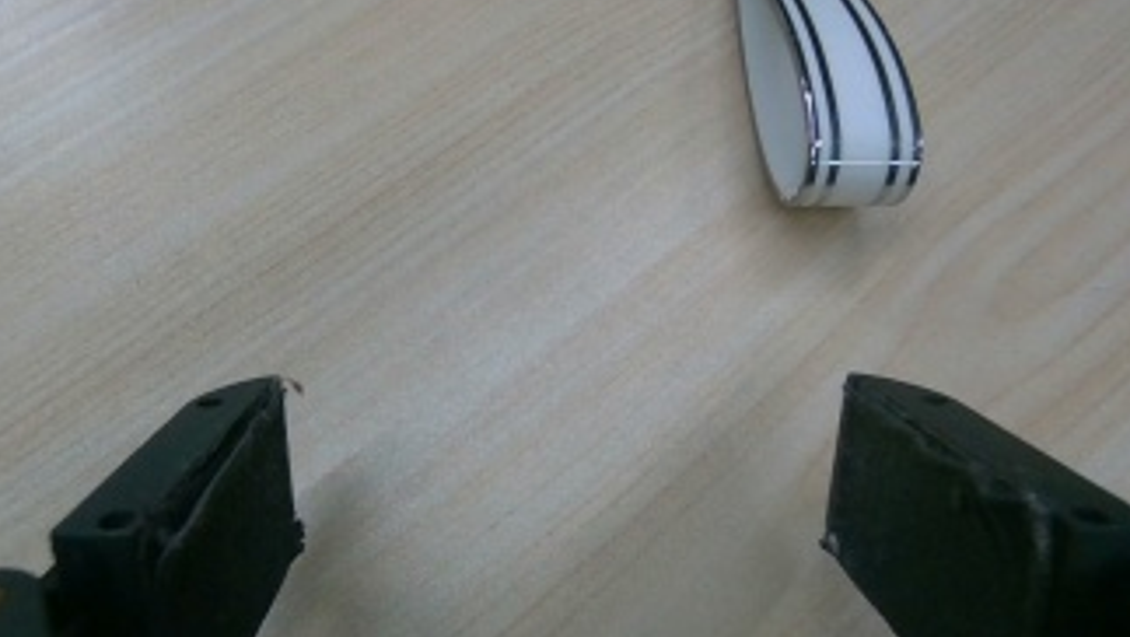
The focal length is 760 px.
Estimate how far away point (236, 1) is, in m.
0.150
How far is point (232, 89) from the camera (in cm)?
14.2
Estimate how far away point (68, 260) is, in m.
0.128
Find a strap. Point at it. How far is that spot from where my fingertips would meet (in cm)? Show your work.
Where the fingertips would meet: pixel (568, 414), depth ≈ 11.4 cm
Strap: pixel (830, 85), depth ≈ 11.9 cm
Ahead = object depth - fingertip depth = 11.9 - 11.4 = 0.5 cm
Right of the fingertips ≈ 4.2 cm
Down from the fingertips ≈ -5.1 cm
Distance = √(ahead² + right² + down²) = √(0.5² + 4.2² + (-5.1)²) = 6.6 cm
